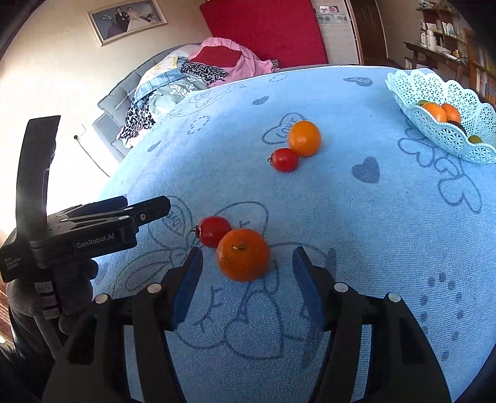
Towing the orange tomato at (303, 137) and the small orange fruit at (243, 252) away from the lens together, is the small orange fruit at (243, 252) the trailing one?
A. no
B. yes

B

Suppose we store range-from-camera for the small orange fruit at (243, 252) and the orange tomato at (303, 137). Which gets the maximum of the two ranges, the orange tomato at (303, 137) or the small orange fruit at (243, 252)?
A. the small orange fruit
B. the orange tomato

B

